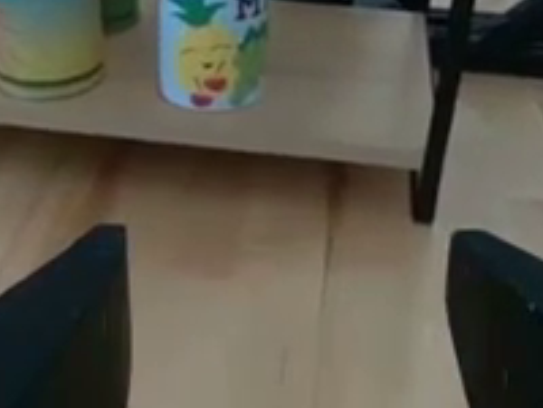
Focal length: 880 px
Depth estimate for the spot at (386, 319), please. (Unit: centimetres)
43.7 centimetres
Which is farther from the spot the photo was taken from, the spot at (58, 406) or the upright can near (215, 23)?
the upright can near (215, 23)
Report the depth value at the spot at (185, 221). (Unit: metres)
0.490 metres
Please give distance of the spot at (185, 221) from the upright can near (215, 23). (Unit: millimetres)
111 millimetres
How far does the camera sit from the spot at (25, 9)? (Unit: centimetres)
46.8 centimetres
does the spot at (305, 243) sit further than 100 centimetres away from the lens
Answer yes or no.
no
